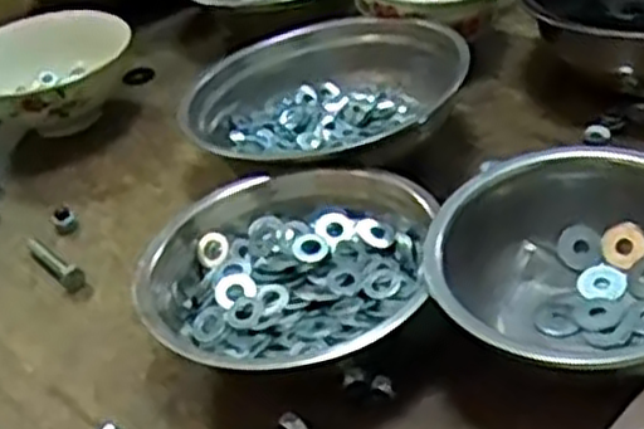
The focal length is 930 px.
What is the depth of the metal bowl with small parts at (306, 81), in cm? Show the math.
Edge pixels: (184, 95), (453, 101)
Actual size ≈ 21.3 cm
Size in pixels = √((453 − 184)² + (101 − 95)²) = 269 px
Depth = focal length × actual size ÷ size in pixels = 930 × 21.3 ÷ 269 = 73.6 cm
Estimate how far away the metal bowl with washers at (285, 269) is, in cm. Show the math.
Edge pixels: (132, 293), (428, 295)
Actual size ≈ 18.3 cm
Size in pixels = √((428 − 132)² + (295 − 293)²) = 296 px
Depth = focal length × actual size ÷ size in pixels = 930 × 18.3 ÷ 296 = 57.5 cm
